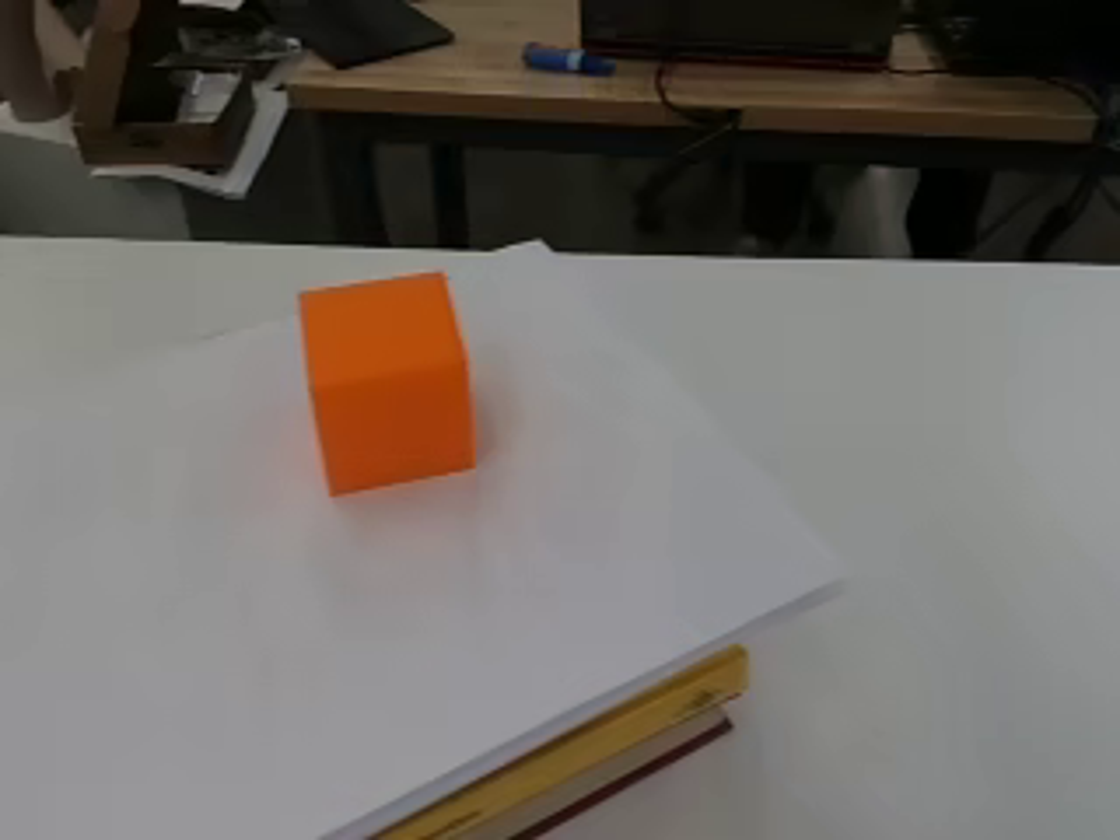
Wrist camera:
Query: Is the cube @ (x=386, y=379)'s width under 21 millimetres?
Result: No.
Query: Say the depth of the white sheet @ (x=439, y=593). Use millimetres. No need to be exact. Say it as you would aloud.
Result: Three hundred twenty-seven millimetres.
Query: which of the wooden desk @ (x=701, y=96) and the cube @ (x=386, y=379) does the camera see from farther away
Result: The wooden desk.
